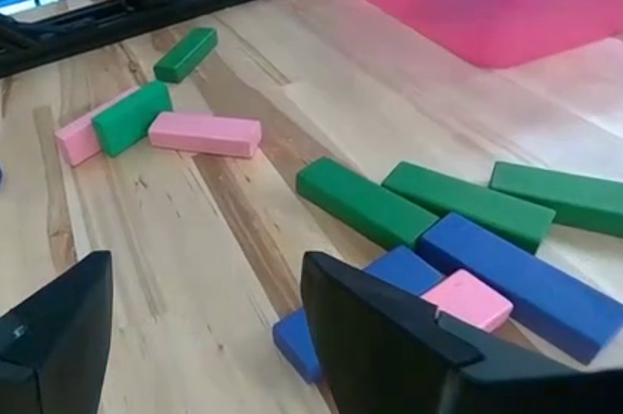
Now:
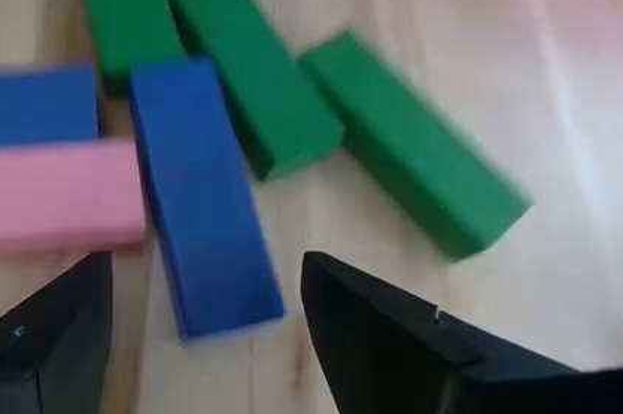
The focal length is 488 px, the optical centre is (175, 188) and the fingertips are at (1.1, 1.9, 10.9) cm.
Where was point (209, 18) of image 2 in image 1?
[430, 193]
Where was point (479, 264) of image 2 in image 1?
out of view
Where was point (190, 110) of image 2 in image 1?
[476, 240]
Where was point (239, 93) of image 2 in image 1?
[486, 219]
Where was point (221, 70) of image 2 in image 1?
[464, 214]
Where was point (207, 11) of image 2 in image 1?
[425, 190]
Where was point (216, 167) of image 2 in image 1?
[517, 259]
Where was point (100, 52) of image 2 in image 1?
[399, 237]
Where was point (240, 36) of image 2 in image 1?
[455, 193]
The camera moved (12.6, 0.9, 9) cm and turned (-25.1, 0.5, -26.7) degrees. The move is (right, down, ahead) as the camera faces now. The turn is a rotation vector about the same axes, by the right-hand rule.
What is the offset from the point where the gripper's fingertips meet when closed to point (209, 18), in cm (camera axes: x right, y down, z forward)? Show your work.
Same point in image 1: (430, 193)
Lens distortion: small
Corrected for the turn = (430, 193) rotated by (25.1, -0.5, 26.7) degrees = (454, 99)
Shift in x = 454 - 209 = 245 px
Pixels from centre = 454 - 175 = 279 px
Depth = (focal length * move right - pixels from centre * move ahead) / shift = (488 * 12.6 - 279 * 9) / 245 = (6148.8 - 2511) / 245 = 3637.8 / 245 = 14.8 cm
Right of the camera = (x - centre x) * depth / focal length = (209 - 175) * 14.8 / 488 = 1.0 cm
Down from the camera = (y - centre y) * depth / focal length = (18 - 188) * 14.8 / 488 = -5.2 cm
From the fingertips = (right, down, depth) - fingertips = (1.0, -5.2, 14.8) - (1.1, 1.9, 10.9) = (-0.1, -7.1, 3.9) cm
Would the fingertips close on that exact spot? no
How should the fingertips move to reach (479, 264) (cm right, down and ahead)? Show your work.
Same point in image 1: out of view, so can't triangulate
Estimated depth: about 13.9 cm
Right of the camera = (x - centre x) * depth / focal length = (479 - 175) * 13.9 / 488 = 8.7 cm
Down from the camera = (y - centre y) * depth / focal length = (264 - 188) * 13.9 / 488 = 2.2 cm
From the fingertips = (right, down, depth) - fingertips = (8.7, 2.2, 13.9) - (1.1, 1.9, 10.9) = (7.6, 0.3, 3.0) cm
Would the fingertips close on that exact spot? no
